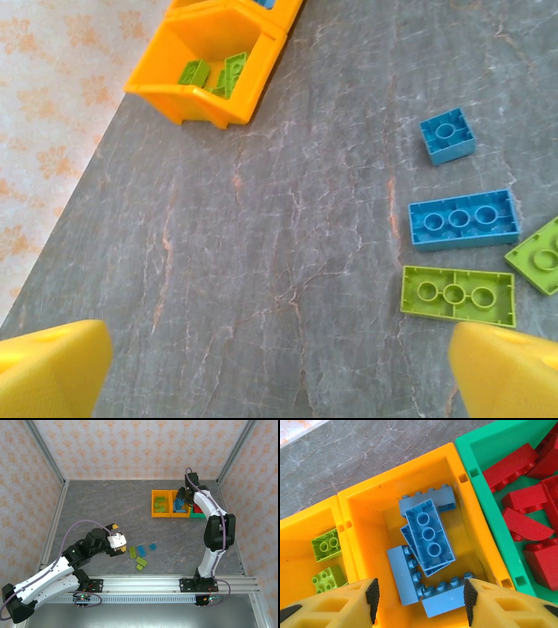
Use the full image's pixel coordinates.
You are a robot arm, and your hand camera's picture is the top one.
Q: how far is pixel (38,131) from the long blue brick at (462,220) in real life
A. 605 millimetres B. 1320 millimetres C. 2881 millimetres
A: A
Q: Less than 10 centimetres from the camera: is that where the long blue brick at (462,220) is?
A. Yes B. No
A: B
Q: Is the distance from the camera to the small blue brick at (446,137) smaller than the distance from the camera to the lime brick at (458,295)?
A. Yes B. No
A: B
